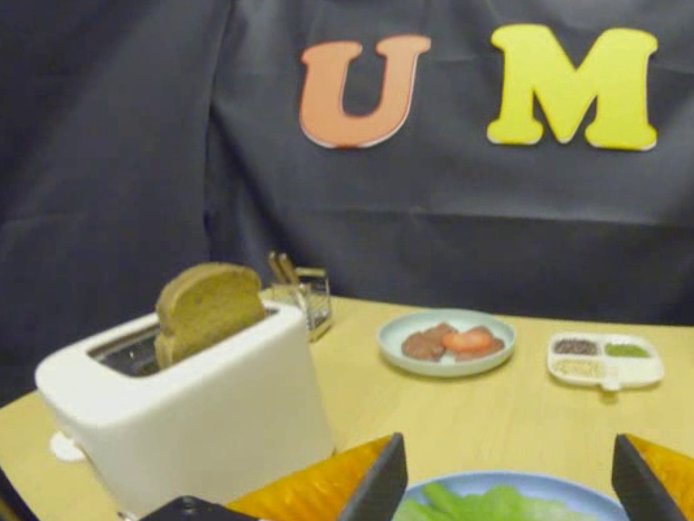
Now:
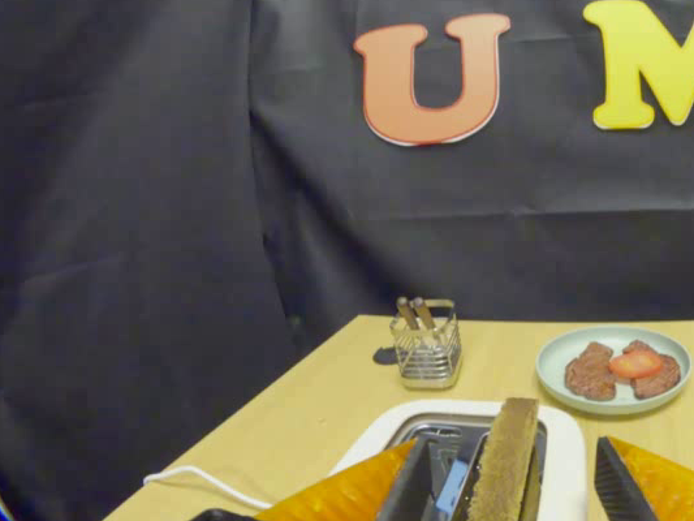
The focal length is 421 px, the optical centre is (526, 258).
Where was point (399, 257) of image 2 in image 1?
[312, 242]
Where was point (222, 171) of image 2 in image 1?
[180, 154]
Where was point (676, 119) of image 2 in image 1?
[562, 136]
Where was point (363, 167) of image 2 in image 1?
[293, 162]
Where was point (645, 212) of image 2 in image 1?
[522, 219]
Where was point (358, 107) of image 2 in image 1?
[296, 110]
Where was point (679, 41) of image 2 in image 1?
[575, 64]
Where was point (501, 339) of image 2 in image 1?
[372, 314]
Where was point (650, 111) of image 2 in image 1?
[539, 128]
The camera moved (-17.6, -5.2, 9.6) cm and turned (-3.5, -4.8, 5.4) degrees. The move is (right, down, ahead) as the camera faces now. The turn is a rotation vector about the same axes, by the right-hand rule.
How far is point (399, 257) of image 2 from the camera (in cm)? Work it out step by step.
Match in image 1: (312, 242)
Lens distortion: too large to triangulate
Estimated depth ~ 87.0 cm
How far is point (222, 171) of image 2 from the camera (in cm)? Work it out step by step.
Match in image 1: (180, 154)
Lens distortion: too large to triangulate
Estimated depth ~ 67.3 cm
